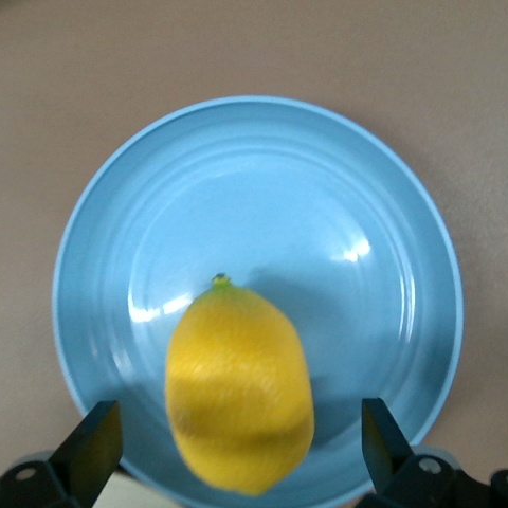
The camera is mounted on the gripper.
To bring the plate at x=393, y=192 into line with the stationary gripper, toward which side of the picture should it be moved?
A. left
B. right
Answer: A.
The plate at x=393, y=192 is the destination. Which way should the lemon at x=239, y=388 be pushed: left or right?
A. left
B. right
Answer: B.
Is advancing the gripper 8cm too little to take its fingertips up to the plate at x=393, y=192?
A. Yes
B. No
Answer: B.
